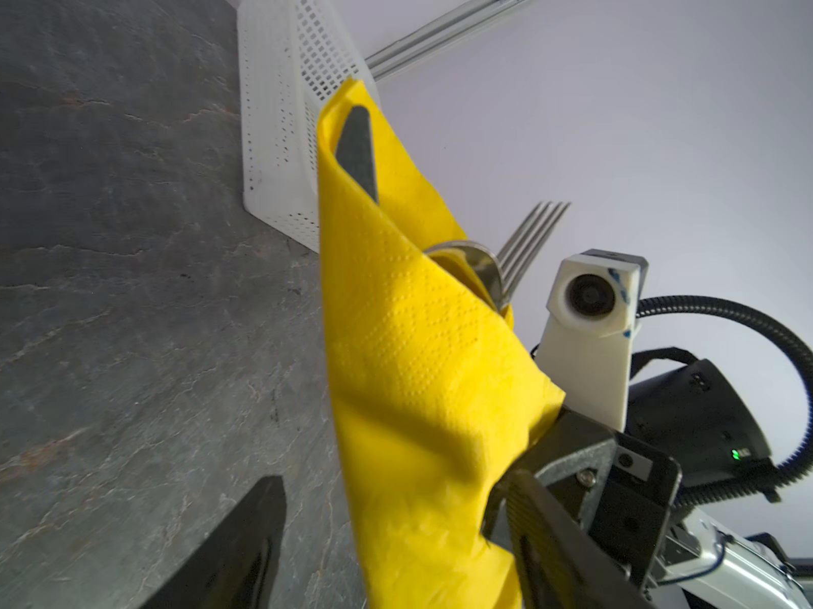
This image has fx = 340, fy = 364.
The sideways correction needed to align the end effector with the white perforated basket at (x=298, y=52) is 8 cm to the left.
The distance between the camera and the white perforated basket at (x=298, y=52) comes out to 32 cm.
Aligning the fingers with the white perforated basket at (x=298, y=52), as seen in the wrist camera, takes a vertical move of 14 cm up.
